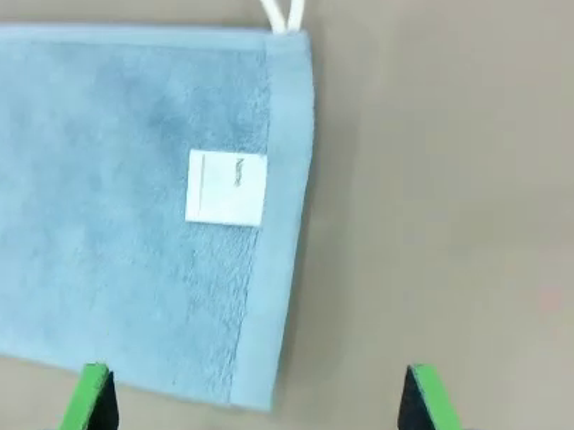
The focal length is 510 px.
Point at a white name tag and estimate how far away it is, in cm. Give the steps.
Pixel: (226, 183)
Endpoints: (189, 185), (265, 191)
Size in the image = √((265 - 189)² + (191 - 185)²) = 76 px
Real size ≈ 3.5 cm
Distance = focal length × real size / size in the image = 510 × 3.5 / 76 = 23.5 cm
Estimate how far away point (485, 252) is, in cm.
21.8
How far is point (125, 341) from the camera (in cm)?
24.9
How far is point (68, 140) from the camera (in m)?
0.235
